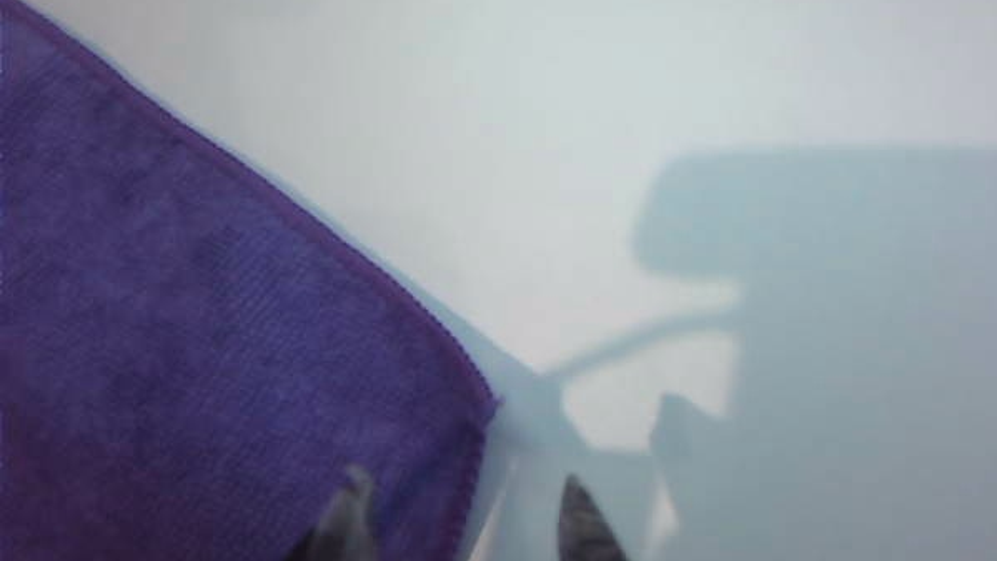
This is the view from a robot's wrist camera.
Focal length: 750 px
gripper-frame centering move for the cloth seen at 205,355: Left by 6.4 cm, down by 3.3 cm
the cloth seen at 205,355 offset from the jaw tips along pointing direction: 5.5 cm
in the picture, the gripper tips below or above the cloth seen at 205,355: Below
